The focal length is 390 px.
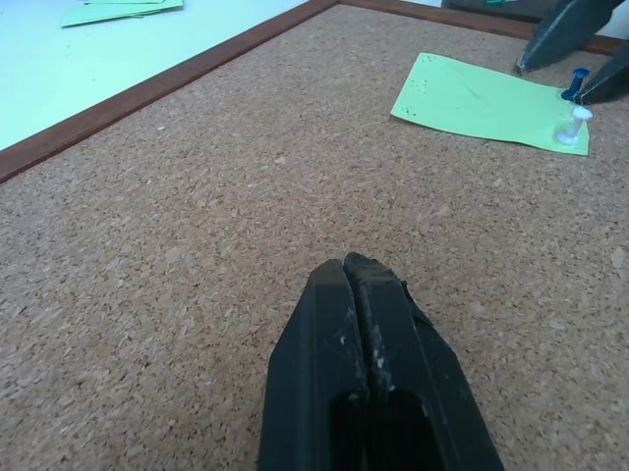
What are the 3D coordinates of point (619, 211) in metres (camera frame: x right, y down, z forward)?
(0.096, -0.009, 0.119)

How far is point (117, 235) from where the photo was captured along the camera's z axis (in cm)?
12.2

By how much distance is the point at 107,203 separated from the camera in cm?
13.2

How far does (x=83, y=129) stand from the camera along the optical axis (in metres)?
0.163

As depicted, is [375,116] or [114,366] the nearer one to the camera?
[114,366]

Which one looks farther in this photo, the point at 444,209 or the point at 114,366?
the point at 444,209

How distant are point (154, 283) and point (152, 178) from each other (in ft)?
0.160

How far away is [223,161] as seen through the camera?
14.4 centimetres

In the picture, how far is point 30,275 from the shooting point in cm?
11.3

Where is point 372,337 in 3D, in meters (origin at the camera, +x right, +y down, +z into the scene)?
(0.010, 0.017, 0.065)

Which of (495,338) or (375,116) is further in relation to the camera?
(375,116)

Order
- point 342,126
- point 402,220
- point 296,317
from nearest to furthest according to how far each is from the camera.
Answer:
point 296,317, point 402,220, point 342,126

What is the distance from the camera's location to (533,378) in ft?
0.286

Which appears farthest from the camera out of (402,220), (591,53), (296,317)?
(591,53)

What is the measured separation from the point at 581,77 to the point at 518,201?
0.079 meters

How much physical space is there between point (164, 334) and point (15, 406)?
0.036 meters

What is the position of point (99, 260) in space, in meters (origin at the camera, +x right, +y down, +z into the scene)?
(-0.065, 0.006, 0.115)

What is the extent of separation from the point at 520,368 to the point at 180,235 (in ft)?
0.330

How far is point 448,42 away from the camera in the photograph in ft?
0.680

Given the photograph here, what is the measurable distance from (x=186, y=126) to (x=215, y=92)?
29mm

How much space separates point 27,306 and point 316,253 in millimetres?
83

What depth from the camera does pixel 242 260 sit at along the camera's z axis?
0.371ft

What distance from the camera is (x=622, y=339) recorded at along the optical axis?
0.092m
